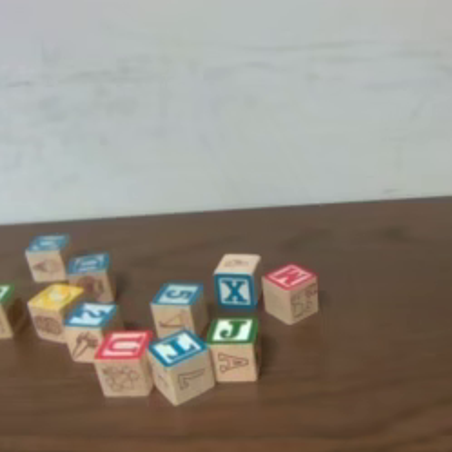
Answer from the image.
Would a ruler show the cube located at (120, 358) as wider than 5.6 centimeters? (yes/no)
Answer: No.
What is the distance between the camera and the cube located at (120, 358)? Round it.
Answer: About 36 centimeters from the camera.
